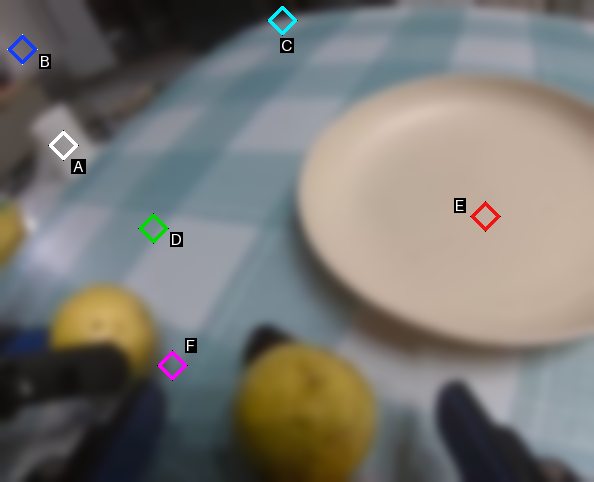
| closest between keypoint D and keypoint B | keypoint D |
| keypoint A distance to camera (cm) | 55 |
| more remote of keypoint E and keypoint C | keypoint C |
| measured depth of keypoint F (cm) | 18 |
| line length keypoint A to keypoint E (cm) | 62 |
